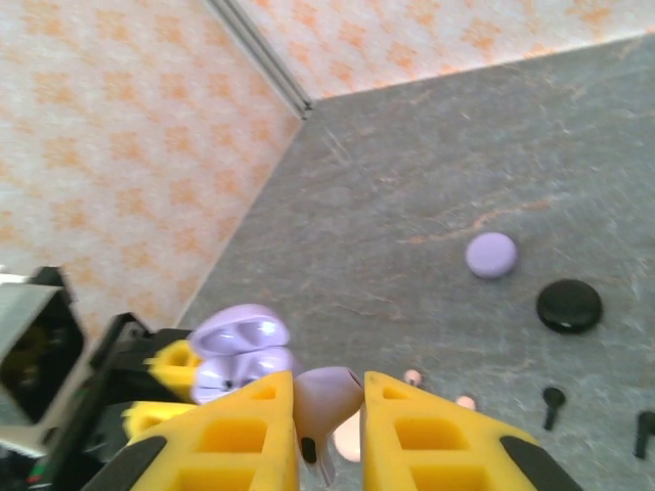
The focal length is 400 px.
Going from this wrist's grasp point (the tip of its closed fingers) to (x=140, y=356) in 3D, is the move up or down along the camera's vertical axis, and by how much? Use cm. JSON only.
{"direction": "down", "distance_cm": 2.1}

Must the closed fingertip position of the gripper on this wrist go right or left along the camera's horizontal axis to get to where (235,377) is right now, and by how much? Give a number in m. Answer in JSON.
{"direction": "left", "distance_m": 0.042}

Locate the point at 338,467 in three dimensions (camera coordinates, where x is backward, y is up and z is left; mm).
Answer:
(-383, -218, -6)

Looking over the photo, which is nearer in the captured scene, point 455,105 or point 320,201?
point 455,105

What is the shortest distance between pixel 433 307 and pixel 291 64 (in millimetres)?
641

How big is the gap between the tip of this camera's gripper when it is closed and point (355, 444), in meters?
0.318

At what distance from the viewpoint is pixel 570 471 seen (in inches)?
11.30

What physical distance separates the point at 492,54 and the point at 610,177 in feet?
1.001

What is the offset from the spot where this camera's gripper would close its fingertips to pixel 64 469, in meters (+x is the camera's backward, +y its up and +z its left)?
(-0.069, -0.058, 0.109)

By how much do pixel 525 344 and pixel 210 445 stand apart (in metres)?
0.346

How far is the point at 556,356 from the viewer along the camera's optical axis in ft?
1.090

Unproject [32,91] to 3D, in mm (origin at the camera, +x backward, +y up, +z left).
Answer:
(-576, 219, 435)

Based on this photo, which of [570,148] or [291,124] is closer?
[570,148]

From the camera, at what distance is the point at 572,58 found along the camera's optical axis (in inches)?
19.99

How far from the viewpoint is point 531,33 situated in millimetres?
548

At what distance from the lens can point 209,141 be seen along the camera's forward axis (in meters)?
0.781

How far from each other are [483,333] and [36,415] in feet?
1.124

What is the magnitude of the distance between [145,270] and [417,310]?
51.6 cm

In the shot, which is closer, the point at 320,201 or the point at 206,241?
the point at 320,201

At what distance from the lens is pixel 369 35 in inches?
26.77

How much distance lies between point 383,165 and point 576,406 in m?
0.401

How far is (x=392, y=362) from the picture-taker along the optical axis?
0.414 m

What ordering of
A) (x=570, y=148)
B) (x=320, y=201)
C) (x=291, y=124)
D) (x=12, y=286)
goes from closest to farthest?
(x=12, y=286)
(x=570, y=148)
(x=320, y=201)
(x=291, y=124)

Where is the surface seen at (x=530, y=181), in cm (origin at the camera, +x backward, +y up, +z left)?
(-44.2, 6.7, -22.1)

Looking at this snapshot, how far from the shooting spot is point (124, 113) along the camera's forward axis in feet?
2.188

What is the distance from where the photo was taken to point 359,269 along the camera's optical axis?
0.514m

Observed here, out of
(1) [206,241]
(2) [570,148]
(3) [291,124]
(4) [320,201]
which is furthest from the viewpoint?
(3) [291,124]
